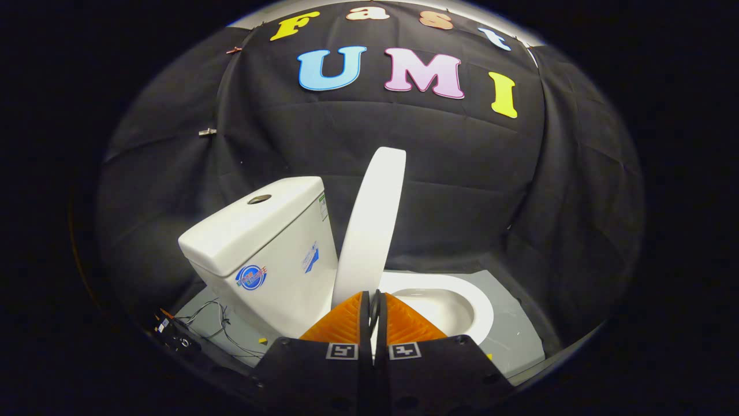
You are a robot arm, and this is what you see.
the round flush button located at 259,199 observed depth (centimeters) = 28.5
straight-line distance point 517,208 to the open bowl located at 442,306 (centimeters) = 82.1
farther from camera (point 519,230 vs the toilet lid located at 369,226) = point 519,230
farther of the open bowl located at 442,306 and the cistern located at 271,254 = open bowl
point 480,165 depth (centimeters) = 74.3
